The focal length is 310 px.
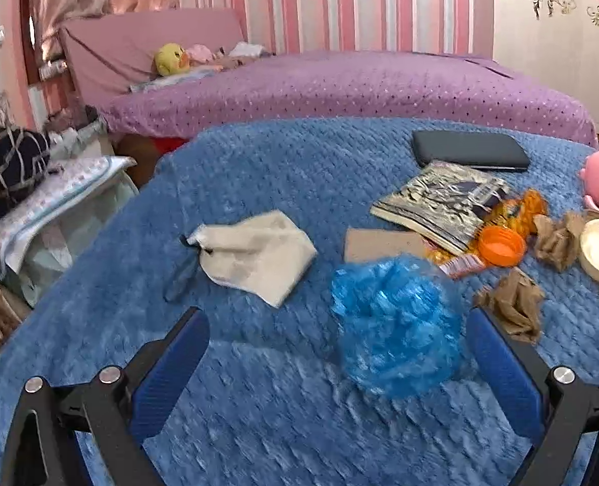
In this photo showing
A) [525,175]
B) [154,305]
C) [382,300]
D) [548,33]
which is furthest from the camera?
[548,33]

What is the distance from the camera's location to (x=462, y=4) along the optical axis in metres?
1.859

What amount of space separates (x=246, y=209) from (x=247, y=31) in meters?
3.017

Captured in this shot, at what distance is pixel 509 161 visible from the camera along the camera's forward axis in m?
0.309

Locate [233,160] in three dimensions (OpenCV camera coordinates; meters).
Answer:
(-0.084, -0.102, 0.383)

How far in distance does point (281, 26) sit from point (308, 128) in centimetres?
271.2

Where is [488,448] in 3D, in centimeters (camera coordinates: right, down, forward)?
(8.6, 10.2, 10.7)

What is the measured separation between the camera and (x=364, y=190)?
0.310 meters

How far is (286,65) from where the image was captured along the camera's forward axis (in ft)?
4.978

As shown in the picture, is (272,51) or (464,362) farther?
(272,51)

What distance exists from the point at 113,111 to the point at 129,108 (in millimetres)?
99

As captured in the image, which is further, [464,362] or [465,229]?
[465,229]

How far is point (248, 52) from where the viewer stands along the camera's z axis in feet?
7.763

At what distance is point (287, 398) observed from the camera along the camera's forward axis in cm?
14.4

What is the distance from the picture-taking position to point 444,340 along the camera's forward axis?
12.6cm

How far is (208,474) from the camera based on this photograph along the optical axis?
0.390ft

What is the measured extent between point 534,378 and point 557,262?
180 millimetres

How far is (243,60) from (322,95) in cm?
142.4

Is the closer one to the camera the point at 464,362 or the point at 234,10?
the point at 464,362

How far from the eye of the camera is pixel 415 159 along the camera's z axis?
352 mm

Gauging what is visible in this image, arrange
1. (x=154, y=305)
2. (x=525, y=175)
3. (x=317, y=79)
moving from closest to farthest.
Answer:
(x=154, y=305) < (x=525, y=175) < (x=317, y=79)

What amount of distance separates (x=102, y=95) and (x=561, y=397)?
179.2 cm

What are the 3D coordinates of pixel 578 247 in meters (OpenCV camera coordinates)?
(0.210, 0.008, 0.169)
